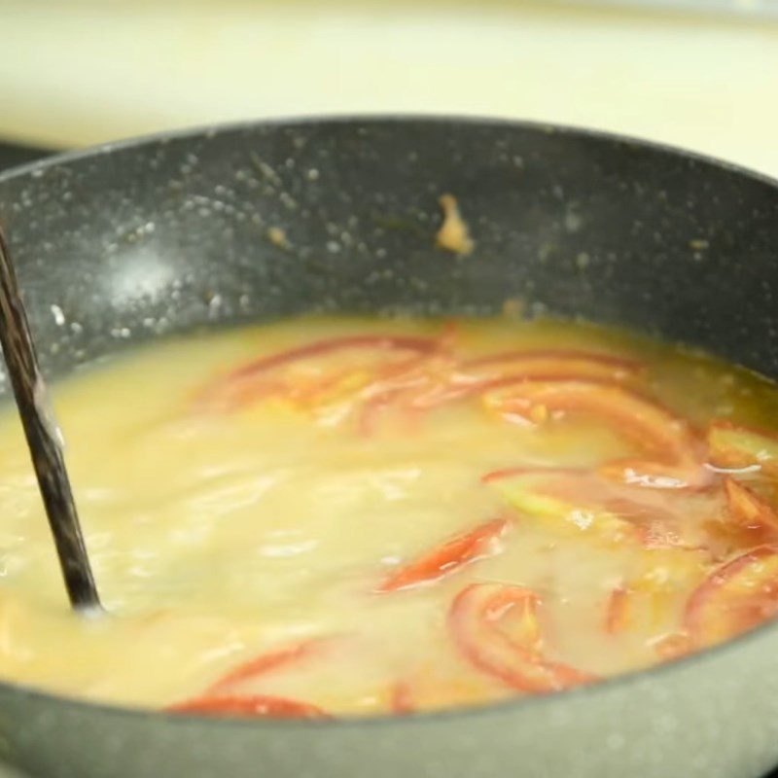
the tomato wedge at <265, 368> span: 2.6 inches
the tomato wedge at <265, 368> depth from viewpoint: 22.3 inches
